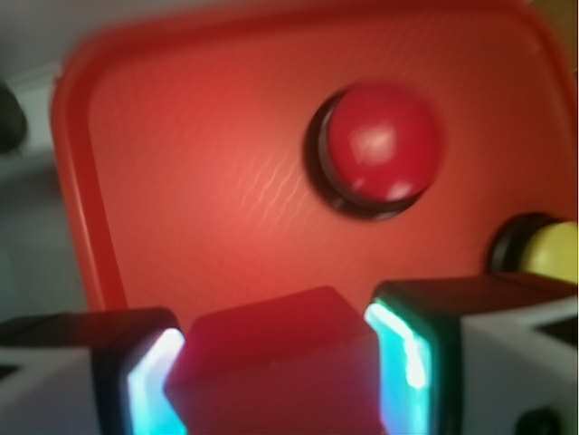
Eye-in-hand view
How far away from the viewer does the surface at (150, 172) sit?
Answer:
181 millimeters.
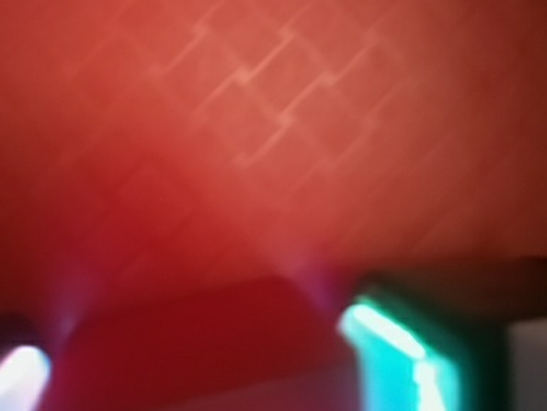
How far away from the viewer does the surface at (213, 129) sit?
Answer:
67 millimeters.
